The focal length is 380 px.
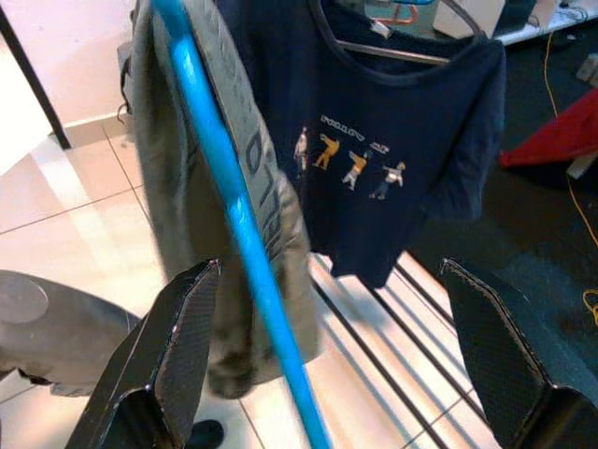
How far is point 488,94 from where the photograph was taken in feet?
1.412

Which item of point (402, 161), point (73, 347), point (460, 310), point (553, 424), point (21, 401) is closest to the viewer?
point (553, 424)

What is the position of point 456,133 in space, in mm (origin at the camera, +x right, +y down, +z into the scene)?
(197, -107, 473)

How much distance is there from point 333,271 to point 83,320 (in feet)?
1.547

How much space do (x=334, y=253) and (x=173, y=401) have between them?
0.665 m

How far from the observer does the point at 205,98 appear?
109 mm

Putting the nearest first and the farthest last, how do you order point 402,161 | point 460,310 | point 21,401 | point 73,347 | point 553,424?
point 553,424 < point 460,310 < point 73,347 < point 402,161 < point 21,401

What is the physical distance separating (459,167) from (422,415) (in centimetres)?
60.3

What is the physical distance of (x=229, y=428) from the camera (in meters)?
0.818

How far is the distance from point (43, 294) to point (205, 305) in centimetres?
33.4

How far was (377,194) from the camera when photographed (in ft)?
1.935

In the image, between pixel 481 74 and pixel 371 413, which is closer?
pixel 481 74

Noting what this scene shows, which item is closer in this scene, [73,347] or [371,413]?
[73,347]

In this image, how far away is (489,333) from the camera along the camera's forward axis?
85 millimetres

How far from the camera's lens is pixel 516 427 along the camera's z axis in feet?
0.244

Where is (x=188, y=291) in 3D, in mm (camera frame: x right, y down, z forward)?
(-26, 17, 90)

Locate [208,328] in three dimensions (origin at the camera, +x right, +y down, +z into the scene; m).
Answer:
(-0.022, 0.027, 0.095)

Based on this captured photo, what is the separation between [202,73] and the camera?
0.108m

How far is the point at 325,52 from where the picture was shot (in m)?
0.442

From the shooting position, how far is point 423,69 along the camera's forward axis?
17.19 inches

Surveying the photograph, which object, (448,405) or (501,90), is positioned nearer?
(501,90)

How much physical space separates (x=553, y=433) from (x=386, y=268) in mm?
642
